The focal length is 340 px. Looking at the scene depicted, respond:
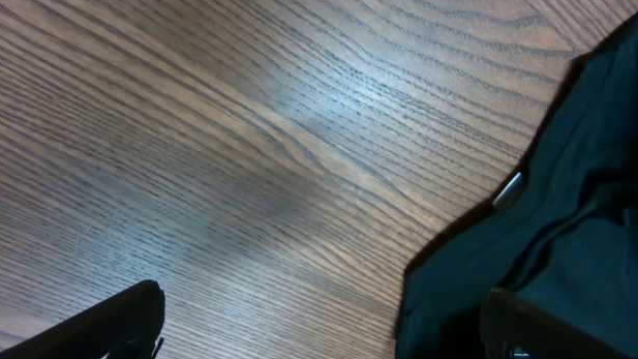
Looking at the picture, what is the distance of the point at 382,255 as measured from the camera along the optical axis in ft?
0.686

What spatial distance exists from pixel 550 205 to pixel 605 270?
80mm

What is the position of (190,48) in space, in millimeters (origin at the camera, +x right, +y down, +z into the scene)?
(-60, -62, 159)

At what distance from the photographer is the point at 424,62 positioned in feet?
0.592

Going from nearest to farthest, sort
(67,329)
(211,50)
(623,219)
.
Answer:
(67,329), (211,50), (623,219)

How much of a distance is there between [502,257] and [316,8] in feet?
0.630

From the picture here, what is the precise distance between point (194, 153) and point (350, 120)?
0.083 m

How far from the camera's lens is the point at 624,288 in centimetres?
24.9

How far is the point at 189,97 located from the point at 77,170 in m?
0.066

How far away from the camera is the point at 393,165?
194 mm

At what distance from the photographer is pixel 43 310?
0.182 metres

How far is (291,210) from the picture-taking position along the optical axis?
191 millimetres

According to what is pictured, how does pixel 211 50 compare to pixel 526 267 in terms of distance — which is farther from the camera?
pixel 526 267

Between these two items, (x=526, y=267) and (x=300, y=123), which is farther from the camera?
(x=526, y=267)

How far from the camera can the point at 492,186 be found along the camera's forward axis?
20.9cm

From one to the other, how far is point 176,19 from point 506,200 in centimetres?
21.3

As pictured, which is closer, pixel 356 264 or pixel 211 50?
pixel 211 50

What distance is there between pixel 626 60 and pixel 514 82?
74mm

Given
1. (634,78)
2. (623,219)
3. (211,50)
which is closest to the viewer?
(211,50)

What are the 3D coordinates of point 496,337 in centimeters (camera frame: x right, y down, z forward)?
(4.7, 4.1, 8.6)

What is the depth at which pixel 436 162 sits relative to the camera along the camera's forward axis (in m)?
0.198

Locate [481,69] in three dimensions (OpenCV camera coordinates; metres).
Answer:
(0.092, -0.062, 0.187)

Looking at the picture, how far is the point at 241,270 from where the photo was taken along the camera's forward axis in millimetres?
195
